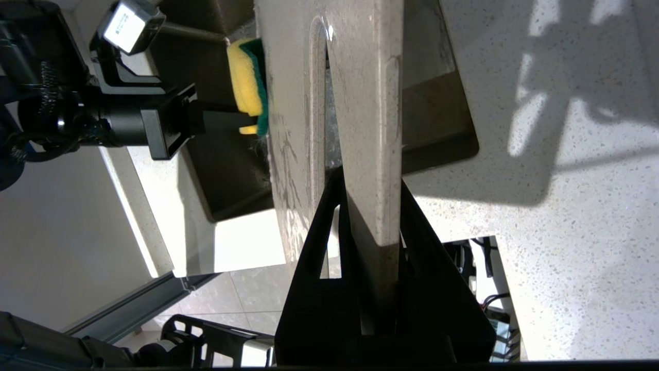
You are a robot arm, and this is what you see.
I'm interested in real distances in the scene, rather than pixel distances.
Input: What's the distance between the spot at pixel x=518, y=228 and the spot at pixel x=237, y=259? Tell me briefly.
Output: About 48.7 cm.
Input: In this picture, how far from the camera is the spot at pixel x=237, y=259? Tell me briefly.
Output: 64.2 cm or so.
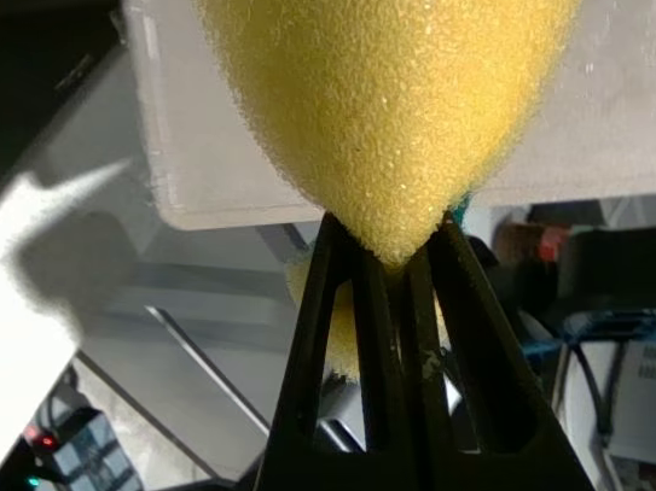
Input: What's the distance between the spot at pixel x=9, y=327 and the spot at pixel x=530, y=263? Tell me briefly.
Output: About 46.2 cm.
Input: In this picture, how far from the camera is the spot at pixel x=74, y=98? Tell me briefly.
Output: 47.4 cm or so.
